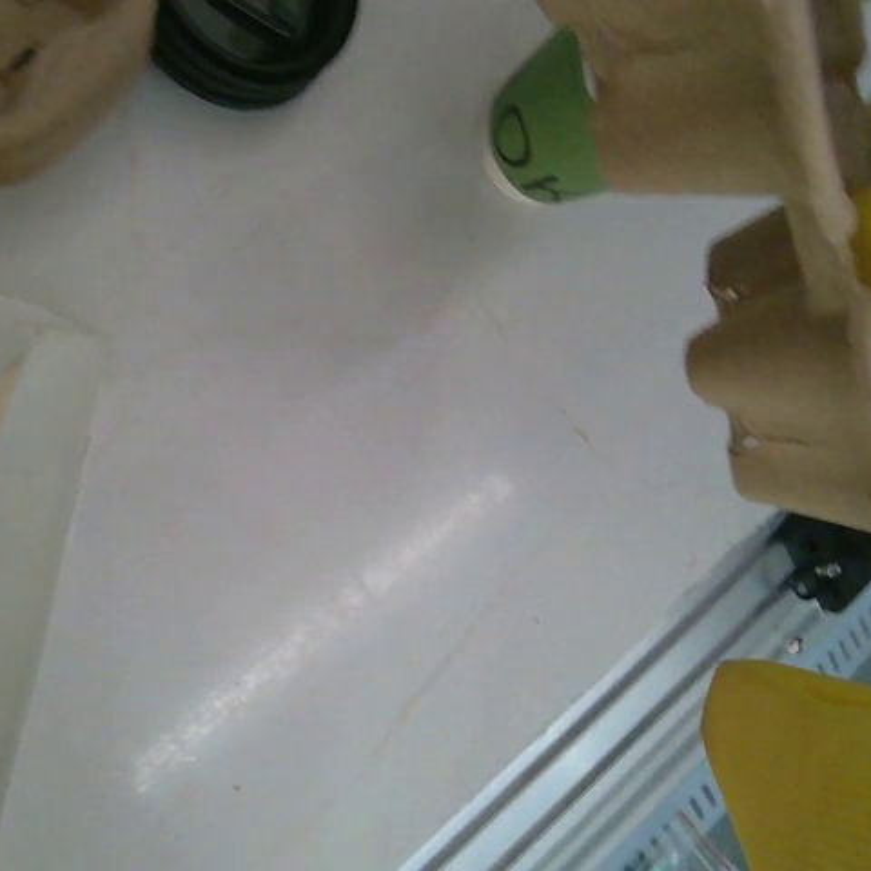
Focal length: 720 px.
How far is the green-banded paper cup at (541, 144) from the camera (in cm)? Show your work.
Real size: about 6.5 cm
Opposite edges: (527, 60), (552, 203)
Size in the image = sqrt((552 - 527)^2 + (203 - 60)^2) = 145 px
Distance from the camera = focal length * real size / size in the image = 720 * 6.5 / 145 = 32.3 cm
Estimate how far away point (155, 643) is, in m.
0.312
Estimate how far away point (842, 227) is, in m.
0.135
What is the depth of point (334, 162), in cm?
32.8
